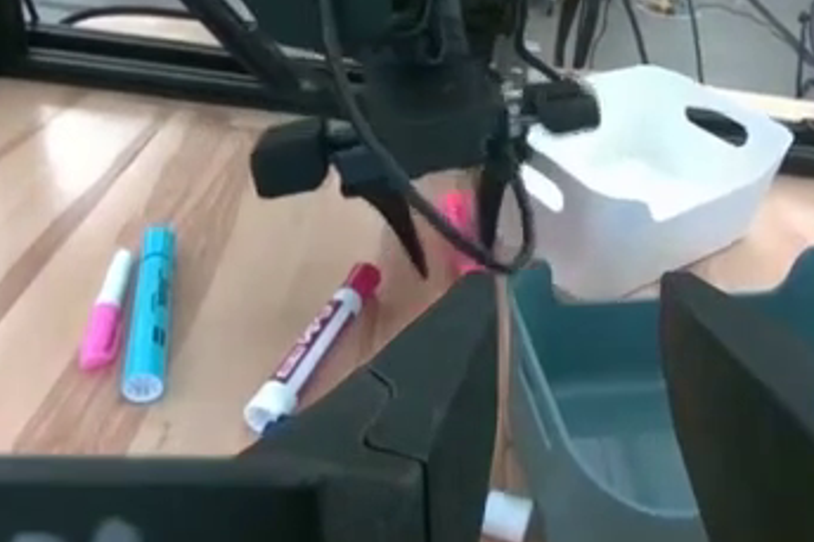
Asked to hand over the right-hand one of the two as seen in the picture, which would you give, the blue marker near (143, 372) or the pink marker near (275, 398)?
the pink marker

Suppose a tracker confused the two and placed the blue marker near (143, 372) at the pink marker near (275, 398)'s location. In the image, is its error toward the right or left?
right

